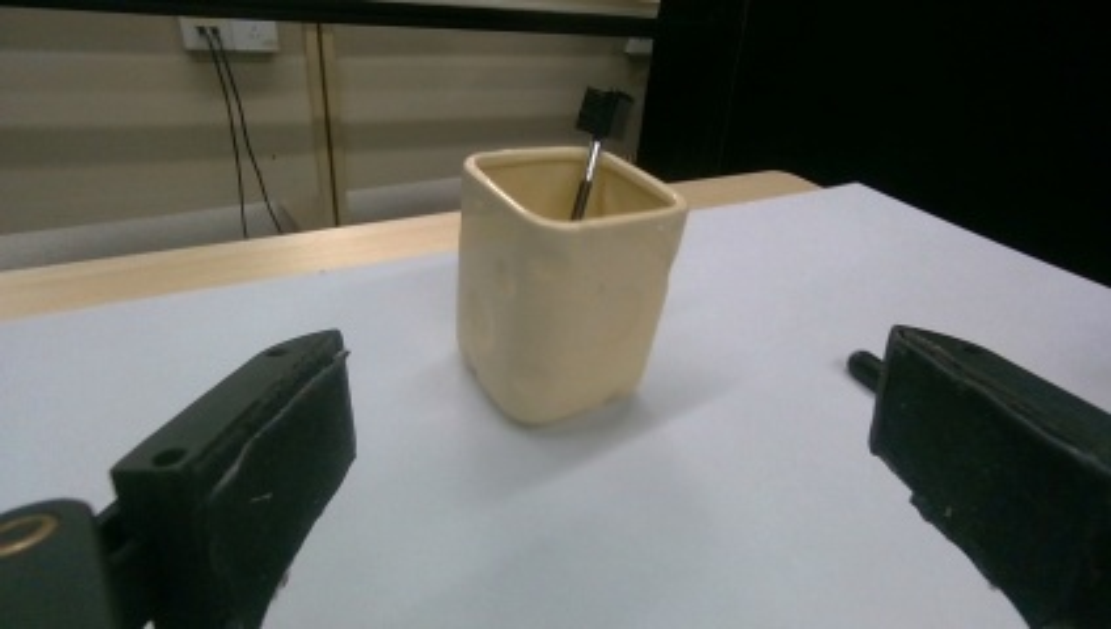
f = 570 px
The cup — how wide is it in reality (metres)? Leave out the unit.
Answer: 0.095
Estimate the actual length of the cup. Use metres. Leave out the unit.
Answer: 0.134
